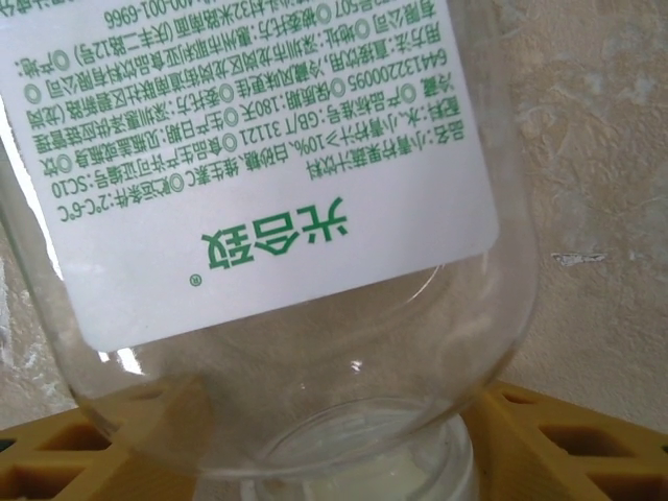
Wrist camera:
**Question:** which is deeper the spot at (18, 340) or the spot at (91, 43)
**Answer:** The spot at (18, 340).

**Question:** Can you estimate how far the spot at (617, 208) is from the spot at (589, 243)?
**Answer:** 10mm.

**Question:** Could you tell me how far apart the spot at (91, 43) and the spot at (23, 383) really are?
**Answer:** 84mm.

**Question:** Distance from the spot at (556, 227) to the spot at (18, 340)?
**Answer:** 122mm.

